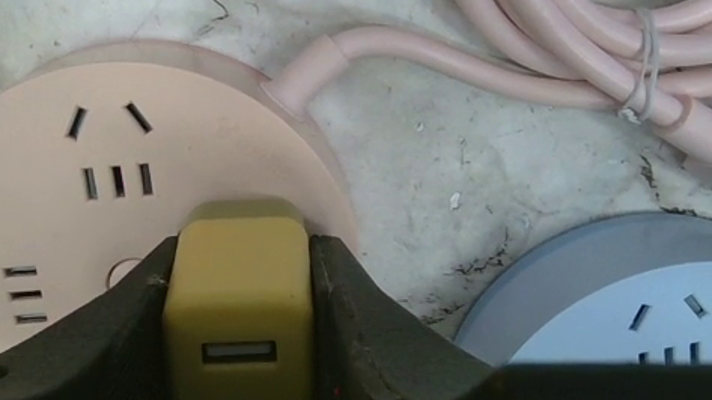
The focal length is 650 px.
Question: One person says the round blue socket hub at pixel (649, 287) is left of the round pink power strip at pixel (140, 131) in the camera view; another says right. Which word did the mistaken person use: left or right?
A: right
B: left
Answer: B

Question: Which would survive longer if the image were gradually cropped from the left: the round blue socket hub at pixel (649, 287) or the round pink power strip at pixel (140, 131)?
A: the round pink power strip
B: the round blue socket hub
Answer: B

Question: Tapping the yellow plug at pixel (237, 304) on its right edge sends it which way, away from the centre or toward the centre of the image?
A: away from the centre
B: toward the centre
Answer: A

